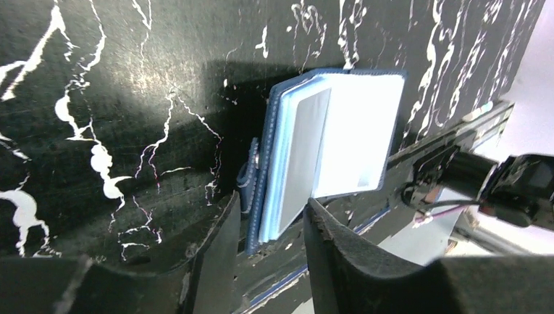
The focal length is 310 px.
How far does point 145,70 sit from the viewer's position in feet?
0.45

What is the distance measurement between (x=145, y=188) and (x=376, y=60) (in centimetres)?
19.8

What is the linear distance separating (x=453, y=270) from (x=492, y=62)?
53.5 centimetres

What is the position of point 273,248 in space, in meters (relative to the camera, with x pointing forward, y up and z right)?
(0.260, -0.076, -0.003)

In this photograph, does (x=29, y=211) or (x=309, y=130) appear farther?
(x=309, y=130)

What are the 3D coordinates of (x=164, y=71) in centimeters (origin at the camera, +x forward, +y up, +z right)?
(14.2, 3.9, -5.1)

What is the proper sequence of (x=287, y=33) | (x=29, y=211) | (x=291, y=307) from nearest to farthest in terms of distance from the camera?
(x=29, y=211)
(x=287, y=33)
(x=291, y=307)

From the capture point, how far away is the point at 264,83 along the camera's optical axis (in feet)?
0.60

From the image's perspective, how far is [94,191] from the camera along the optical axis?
0.14m

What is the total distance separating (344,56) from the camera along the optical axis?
0.22 meters

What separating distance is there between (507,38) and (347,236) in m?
0.53

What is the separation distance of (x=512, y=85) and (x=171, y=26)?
0.71 m

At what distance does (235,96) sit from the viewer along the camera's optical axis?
6.82 inches

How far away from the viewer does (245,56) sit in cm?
16.8

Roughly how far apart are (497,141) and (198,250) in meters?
0.75

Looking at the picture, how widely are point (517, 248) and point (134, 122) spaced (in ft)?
2.67

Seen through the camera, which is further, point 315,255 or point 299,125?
point 299,125

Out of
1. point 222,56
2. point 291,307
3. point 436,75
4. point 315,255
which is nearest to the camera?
point 315,255

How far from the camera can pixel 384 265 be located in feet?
0.22

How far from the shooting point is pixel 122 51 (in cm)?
12.7

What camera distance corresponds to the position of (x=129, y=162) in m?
0.15

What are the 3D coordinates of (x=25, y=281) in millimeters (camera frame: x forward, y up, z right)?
(31, -13, -26)
